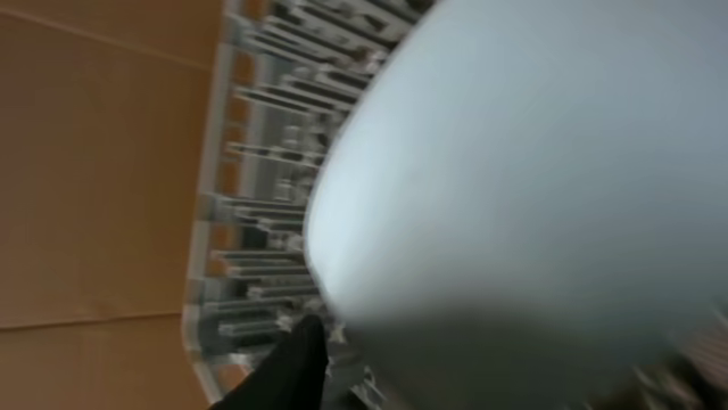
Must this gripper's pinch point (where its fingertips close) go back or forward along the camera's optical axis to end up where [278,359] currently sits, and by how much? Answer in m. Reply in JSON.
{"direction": "back", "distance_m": 0.026}

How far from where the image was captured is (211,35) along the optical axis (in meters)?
0.542

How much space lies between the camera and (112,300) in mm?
533

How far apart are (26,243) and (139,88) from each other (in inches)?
9.63

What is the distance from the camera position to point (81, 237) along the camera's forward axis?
498 millimetres

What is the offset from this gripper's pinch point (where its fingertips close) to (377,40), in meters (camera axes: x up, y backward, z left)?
(0.172, -0.213, -0.010)

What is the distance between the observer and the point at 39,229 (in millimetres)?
471

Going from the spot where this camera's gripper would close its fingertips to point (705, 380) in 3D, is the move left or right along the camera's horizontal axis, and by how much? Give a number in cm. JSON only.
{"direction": "right", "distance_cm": 13.0}

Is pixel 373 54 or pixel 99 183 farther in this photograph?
pixel 99 183

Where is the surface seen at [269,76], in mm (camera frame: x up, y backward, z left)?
(146, -417, 110)

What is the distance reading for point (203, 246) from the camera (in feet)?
1.343

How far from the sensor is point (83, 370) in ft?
1.734

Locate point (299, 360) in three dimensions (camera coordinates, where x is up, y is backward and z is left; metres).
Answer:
(-0.029, -0.069, 0.012)

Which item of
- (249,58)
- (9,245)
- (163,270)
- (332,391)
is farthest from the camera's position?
(163,270)

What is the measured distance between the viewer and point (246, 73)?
1.335 ft

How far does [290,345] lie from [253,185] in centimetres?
37.4

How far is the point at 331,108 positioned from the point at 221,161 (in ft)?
0.459

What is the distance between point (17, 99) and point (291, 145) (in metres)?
0.335

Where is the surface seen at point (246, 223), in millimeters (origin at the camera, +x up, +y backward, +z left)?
(-20, -428, 139)

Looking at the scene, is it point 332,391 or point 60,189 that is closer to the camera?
point 332,391

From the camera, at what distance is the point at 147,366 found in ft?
1.895

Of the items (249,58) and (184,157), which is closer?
(249,58)

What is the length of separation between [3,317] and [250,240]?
1.119 feet

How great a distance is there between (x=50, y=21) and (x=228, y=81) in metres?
0.252

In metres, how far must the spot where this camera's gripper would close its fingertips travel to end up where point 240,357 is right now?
0.329

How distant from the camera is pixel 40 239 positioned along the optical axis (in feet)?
1.551

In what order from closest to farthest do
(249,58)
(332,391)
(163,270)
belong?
(332,391) → (249,58) → (163,270)
